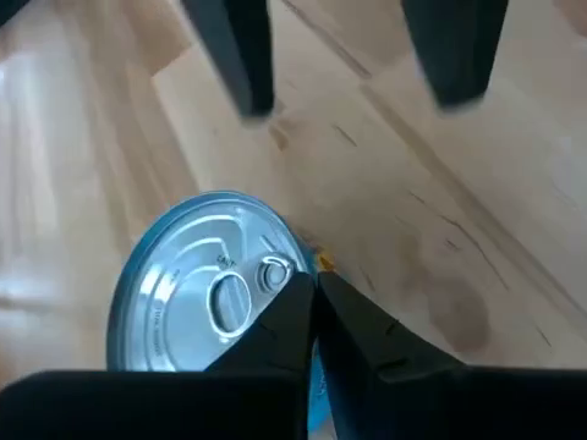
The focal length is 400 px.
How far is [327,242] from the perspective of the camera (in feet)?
0.520

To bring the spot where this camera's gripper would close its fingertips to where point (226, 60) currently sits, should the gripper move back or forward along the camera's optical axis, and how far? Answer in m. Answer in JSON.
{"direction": "back", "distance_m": 0.037}

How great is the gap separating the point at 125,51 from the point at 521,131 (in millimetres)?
243

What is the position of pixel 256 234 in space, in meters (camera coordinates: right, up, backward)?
(-0.012, -0.004, -0.122)

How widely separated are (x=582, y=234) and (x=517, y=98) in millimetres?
56

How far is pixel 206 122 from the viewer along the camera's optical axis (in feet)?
0.687

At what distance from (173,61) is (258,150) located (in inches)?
3.92

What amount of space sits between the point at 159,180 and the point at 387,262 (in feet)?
0.413

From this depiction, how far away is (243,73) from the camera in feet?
0.233

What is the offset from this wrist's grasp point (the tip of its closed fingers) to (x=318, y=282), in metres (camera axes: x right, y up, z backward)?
(0.000, 0.004, 0.011)

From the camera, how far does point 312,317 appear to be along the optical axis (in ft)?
0.262

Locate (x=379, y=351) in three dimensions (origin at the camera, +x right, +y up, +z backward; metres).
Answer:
(0.014, -0.021, -0.064)

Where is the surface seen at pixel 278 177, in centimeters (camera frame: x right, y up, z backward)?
(-0.7, 1.9, -17.9)

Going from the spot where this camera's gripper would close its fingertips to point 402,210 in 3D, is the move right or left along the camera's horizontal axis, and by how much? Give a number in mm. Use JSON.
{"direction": "right", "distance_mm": 35}

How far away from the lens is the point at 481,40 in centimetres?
8.6

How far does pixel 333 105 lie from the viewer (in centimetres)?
18.2

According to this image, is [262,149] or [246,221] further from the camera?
[262,149]

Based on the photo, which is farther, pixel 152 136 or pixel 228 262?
pixel 152 136

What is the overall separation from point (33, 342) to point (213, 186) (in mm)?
124

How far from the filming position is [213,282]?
124 millimetres

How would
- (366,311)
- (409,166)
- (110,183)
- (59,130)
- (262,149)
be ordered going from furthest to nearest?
(59,130) → (110,183) → (262,149) → (409,166) → (366,311)

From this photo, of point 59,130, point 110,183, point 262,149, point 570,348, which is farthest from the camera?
point 59,130

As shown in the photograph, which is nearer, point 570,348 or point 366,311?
point 366,311

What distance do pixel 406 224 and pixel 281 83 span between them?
0.098m

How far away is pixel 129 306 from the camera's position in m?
0.138

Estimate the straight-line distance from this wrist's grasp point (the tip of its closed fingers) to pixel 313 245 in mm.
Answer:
51

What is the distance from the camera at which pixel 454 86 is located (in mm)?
92
